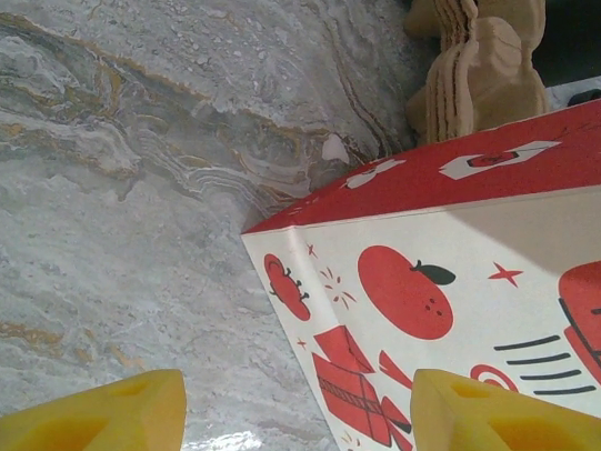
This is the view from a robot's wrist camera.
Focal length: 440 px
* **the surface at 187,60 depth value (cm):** 23
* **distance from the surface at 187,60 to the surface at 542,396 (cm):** 21
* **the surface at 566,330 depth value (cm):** 12
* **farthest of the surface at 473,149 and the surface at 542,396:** surface at 473,149
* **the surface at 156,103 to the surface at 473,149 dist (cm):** 15
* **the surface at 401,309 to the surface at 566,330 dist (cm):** 6
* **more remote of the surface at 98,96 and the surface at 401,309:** surface at 98,96
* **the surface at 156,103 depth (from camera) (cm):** 22
